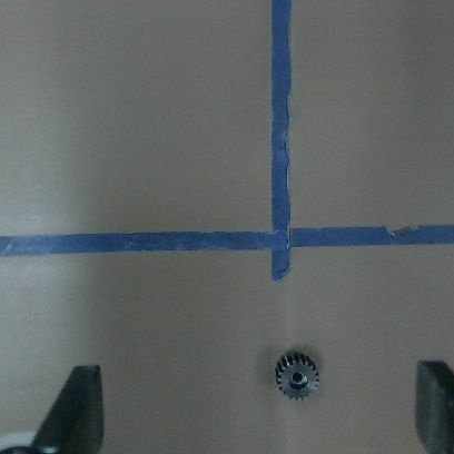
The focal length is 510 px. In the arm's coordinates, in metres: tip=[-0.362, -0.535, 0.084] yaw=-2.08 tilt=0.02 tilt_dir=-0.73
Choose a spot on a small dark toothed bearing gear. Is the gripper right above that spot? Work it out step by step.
Small dark toothed bearing gear: at (295, 371)
Going straight down, the gripper lands at: (239, 287)
Error right in the image ~ 0.027 m
Error up in the image ~ -0.043 m
Image right, in the arm's axes = (cos(yaw), sin(yaw)) = (cos(-2.08), sin(-2.08)) = (-0.487, -0.873)
Image up, in the arm's axes = (-sin(yaw), cos(yaw)) = (0.873, -0.487)
Move = error right * image right + error up * image up = 0.027 * (-0.487, -0.873) + (-0.043) * (0.873, -0.487) = (-0.051, -0.003) m
Goal = tip + move = (-0.362, -0.535) + (-0.051, -0.003) = (-0.413, -0.538) m
Distance to move = sqrt((-0.051)**2 + (-0.003)**2) = 0.051 m
Lined up (within 0.02 m)? 0.051 >= 0.02, so no
